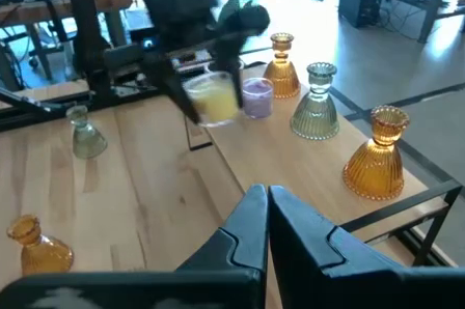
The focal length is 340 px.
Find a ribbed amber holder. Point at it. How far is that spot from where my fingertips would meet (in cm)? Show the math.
Where the fingertips would meet: at (272, 205), depth ≈ 10.9 cm
Ribbed amber holder: at (373, 177), depth ≈ 36.6 cm
Ahead = object depth − fingertip depth = 36.6 − 10.9 = 25.7 cm
Right of the fingertips ≈ 13.5 cm
Down from the fingertips ≈ 1.4 cm
Straight-line distance = √(ahead² + right² + down²) = √(25.7² + 13.5² + 1.4²) = 29.1 cm
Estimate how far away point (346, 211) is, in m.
0.36
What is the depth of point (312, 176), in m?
0.40
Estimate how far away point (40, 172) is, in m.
0.63
